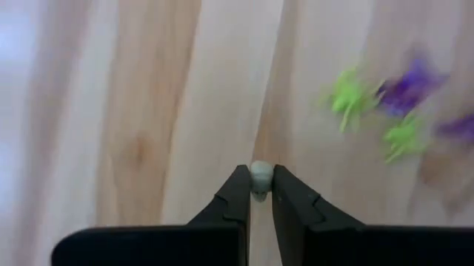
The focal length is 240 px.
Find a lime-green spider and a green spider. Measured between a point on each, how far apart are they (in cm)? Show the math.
Lime-green spider: at (402, 139), depth ~ 12.7 cm
Green spider: at (351, 100), depth ~ 12.7 cm
Gap across the image ~ 3.5 cm
Depth gap = 12.7 - 12.7 = 0.0 cm
Straight-line distance = sqrt(gap across the image**2 + depth gap**2) = sqrt(3.5**2 + 0.0**2) = 3.5 cm
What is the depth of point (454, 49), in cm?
12.4
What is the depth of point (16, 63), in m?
0.133
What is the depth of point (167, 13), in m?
0.128
